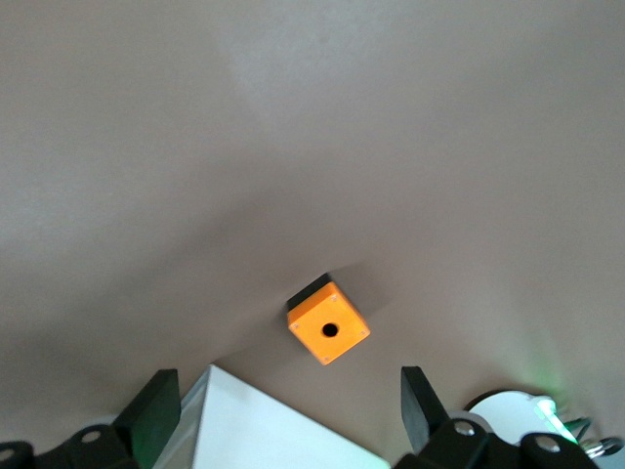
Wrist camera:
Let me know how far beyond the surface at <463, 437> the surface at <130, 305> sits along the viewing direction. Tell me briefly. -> It's 39.4 centimeters deeper.
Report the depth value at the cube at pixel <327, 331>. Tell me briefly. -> About 48.0 centimeters.
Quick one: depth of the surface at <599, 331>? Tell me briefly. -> Close to 61.3 centimeters.
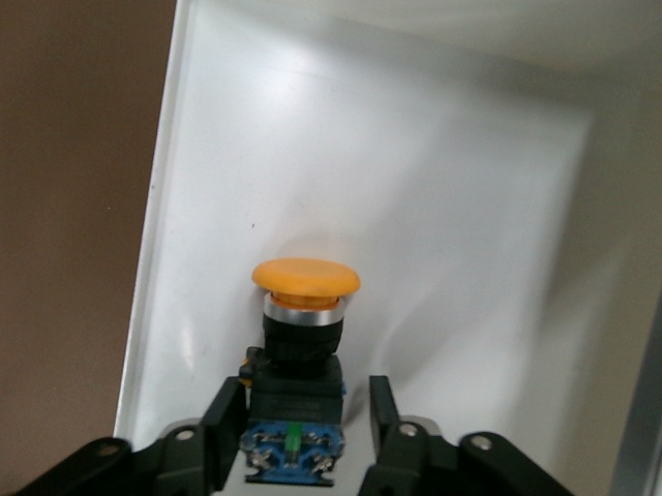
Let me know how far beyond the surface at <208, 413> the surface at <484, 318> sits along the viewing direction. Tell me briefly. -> It's 4.1 centimeters deeper.
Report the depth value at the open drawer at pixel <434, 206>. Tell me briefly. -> About 16.3 centimeters.
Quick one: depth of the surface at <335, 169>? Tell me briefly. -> Close to 15.9 centimeters.
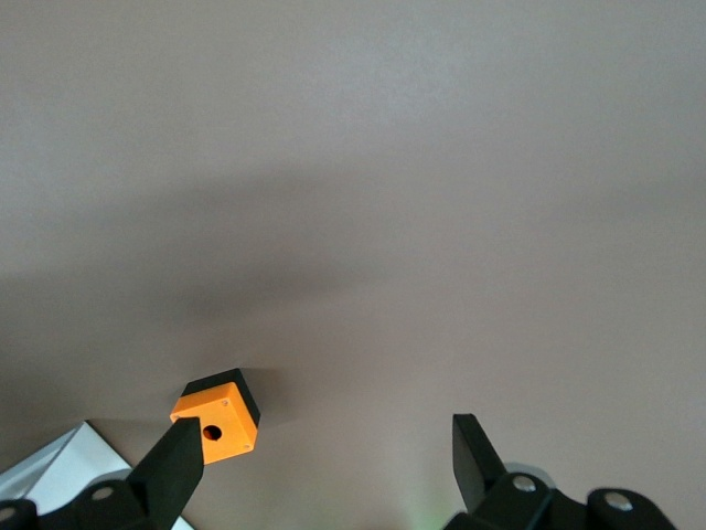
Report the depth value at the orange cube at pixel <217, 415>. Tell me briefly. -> About 48.3 centimeters.
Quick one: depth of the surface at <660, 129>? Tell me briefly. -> Close to 47.5 centimeters.
